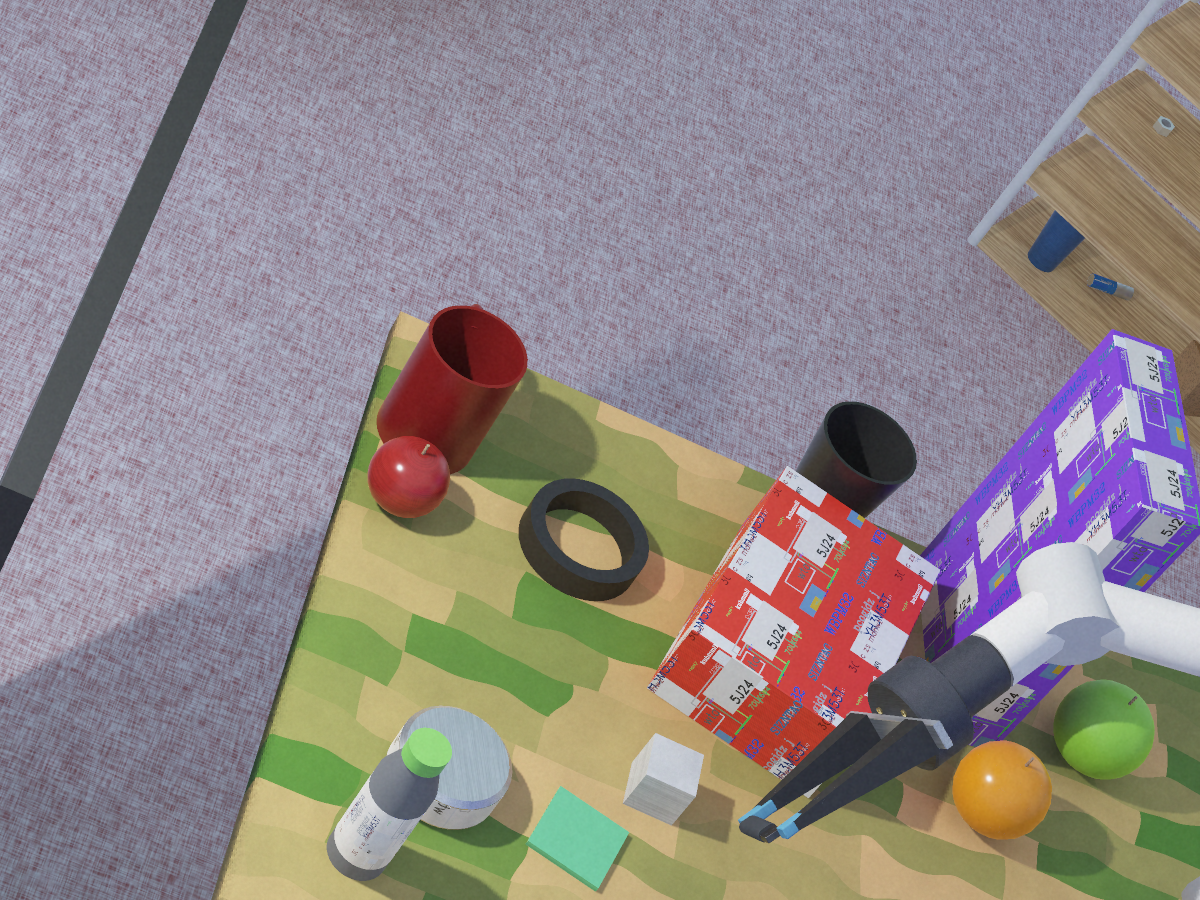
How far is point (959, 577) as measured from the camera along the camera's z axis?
2.188 meters

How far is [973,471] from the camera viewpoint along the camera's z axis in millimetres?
3727

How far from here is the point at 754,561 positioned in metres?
2.071

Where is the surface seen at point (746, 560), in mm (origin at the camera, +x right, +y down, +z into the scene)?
(112, 84, 2068)

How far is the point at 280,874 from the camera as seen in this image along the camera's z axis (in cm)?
180.2

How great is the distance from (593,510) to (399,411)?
179 mm

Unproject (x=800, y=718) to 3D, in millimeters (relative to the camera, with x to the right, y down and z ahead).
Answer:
(148, 199, 2006)

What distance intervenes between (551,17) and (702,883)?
223.0 centimetres

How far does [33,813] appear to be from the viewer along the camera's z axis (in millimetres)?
2739

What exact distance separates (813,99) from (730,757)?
2229 mm

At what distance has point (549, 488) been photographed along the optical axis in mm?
2105

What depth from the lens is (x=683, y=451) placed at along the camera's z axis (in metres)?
2.235

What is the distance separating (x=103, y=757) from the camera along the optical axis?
2.817m

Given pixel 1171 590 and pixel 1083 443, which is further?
pixel 1171 590

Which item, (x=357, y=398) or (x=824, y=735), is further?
(x=357, y=398)

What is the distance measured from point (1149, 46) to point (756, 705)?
2.036 metres

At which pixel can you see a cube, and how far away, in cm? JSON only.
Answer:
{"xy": [663, 779], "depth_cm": 194.5}

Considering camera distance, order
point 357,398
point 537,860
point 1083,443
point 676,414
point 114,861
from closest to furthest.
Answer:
point 537,860
point 1083,443
point 114,861
point 357,398
point 676,414
